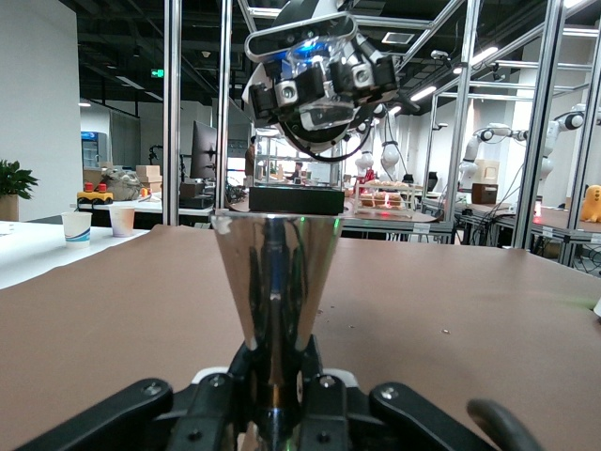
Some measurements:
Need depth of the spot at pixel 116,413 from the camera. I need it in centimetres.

about 9.9 centimetres

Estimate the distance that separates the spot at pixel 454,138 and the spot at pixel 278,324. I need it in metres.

about 1.896 metres

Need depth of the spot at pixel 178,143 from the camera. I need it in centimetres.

about 116.9 centimetres

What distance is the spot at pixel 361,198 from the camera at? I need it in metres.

about 2.134 metres

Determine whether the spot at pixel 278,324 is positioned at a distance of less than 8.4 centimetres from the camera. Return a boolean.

false

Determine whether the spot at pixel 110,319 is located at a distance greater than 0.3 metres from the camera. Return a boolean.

true

